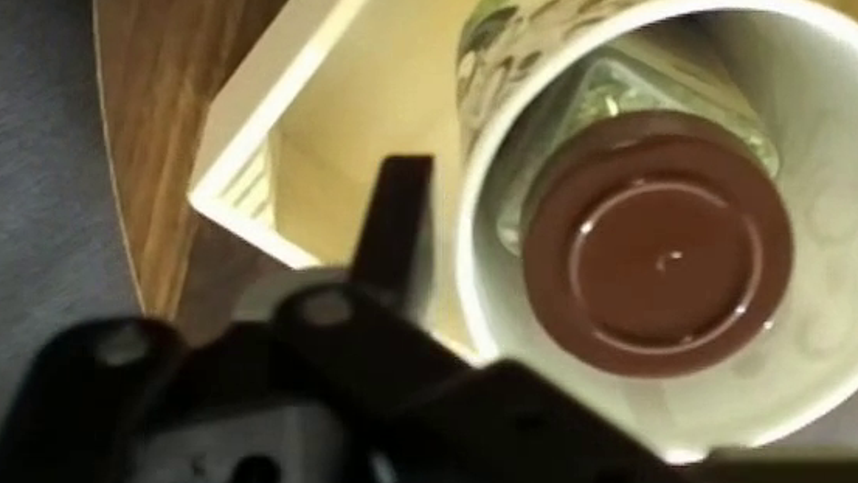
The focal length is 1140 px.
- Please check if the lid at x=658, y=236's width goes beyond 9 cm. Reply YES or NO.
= NO
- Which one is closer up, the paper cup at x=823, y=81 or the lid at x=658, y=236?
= lid
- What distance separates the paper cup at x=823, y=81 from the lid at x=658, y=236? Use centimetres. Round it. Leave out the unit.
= 6
